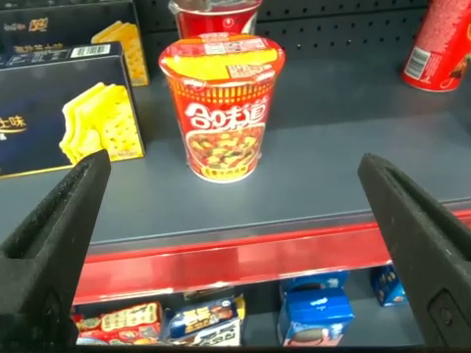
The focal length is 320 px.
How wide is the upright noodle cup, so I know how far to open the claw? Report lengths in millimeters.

75 mm, roughly.

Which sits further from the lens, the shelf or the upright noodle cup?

Farther: the shelf

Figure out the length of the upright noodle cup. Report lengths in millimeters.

close to 122 mm

